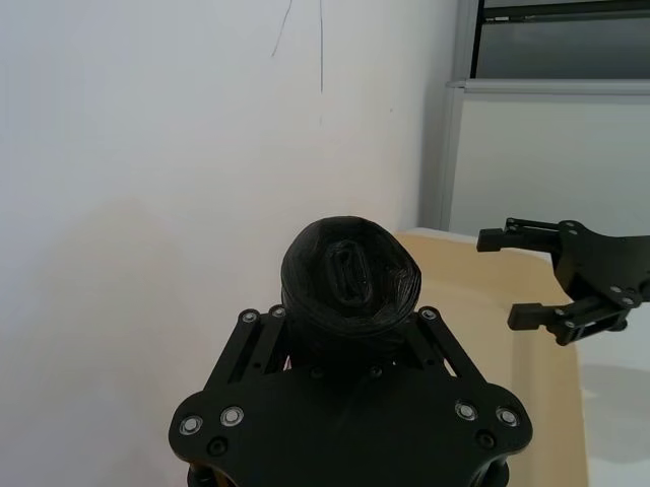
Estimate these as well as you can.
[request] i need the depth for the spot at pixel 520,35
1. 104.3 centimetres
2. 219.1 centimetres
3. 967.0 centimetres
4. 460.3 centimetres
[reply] 1.
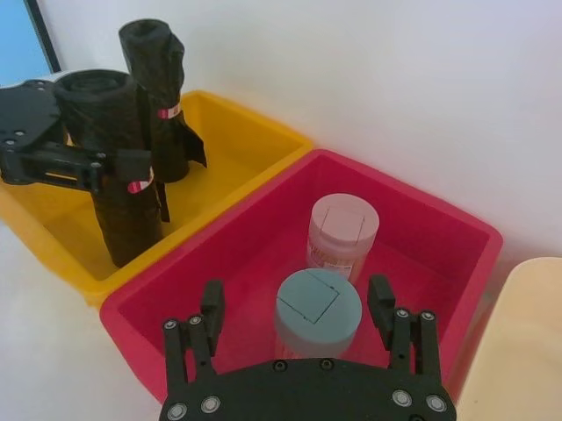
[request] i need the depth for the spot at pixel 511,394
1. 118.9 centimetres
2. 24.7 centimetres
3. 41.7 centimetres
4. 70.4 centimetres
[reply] 2.
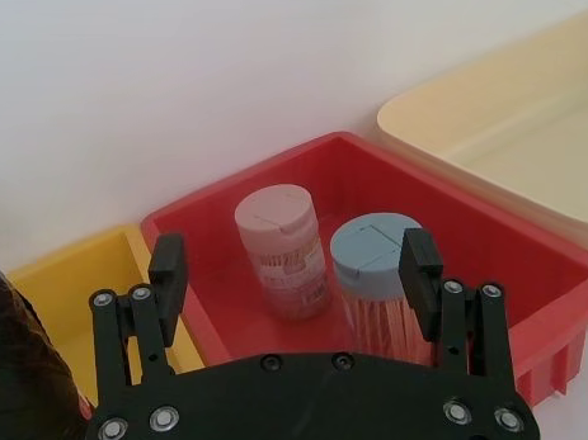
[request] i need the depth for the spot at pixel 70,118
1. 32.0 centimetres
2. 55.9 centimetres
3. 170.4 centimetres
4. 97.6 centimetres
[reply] 1.
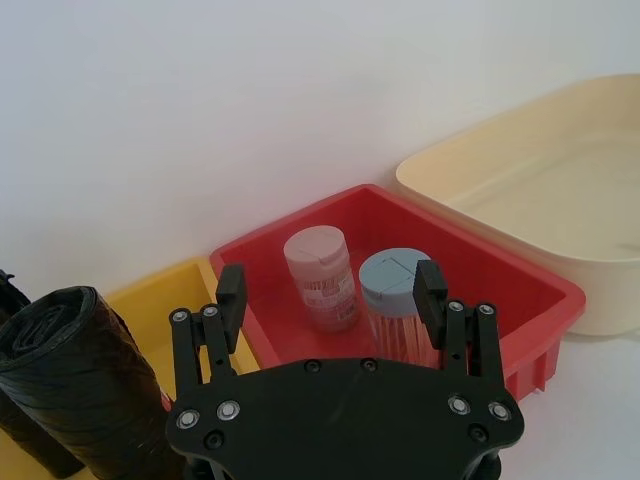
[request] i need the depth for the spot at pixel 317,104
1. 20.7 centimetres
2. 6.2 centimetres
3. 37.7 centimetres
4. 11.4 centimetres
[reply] 3.
